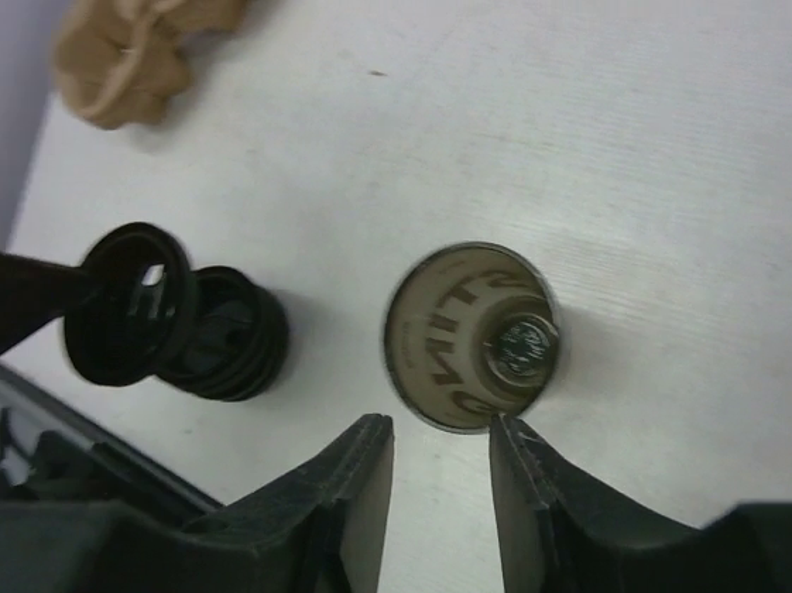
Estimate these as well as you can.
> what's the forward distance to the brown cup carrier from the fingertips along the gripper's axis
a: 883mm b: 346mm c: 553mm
b
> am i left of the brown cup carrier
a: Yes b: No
b
